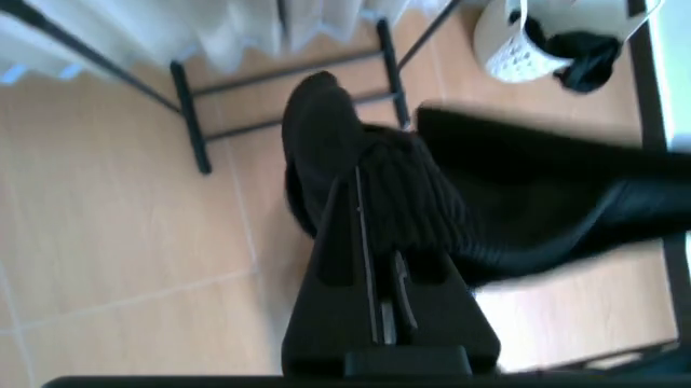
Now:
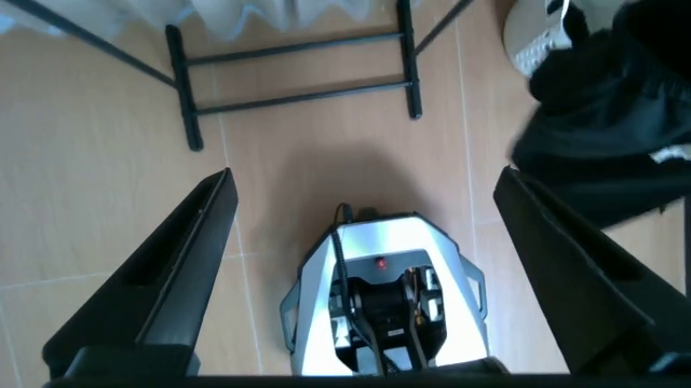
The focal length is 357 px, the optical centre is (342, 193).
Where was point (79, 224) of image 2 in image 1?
[99, 255]
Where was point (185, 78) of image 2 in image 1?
[191, 109]
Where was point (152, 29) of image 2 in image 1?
[159, 68]
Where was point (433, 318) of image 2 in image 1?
hidden
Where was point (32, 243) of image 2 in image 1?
[55, 278]
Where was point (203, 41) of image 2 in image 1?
[206, 74]
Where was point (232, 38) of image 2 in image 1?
[232, 69]
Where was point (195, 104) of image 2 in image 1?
[202, 131]
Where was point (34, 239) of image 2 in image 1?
[56, 275]
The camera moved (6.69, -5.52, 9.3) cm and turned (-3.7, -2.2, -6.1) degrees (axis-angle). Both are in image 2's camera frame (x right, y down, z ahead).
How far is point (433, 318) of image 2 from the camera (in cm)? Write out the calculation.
In image 1: hidden, so can't triangulate
Depth by eye ≈ 101.2 cm
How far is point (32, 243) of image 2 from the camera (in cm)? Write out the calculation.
In image 1: (55, 278)
Lens distortion: small
With the camera's turn undone = (55, 278) rotated by (3.7, 2.2, 6.1) degrees = (74, 223)
Disparity in x = 74 − 32 = 42 px
Pixels from centre = 74 − 342 = -268 px
Depth = (focal length × move right − pixels from centre × move ahead) ÷ disparity = (357 × 6.69 − (-268) × 9.3) ÷ 42 = (2388.33 − (-2492.4)) ÷ 42 = 4880.73 ÷ 42 = 116.2 cm
